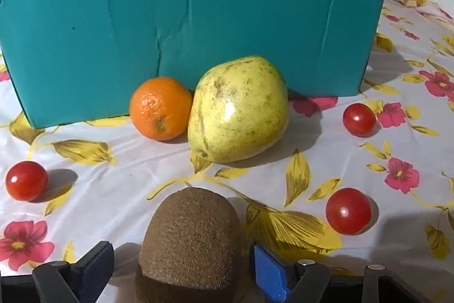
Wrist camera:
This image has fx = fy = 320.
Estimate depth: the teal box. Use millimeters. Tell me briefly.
177 mm from the camera.
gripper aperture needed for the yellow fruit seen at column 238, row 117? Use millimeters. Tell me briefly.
60 mm
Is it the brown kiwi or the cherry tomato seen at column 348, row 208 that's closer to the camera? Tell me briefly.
The brown kiwi, by the look of it.
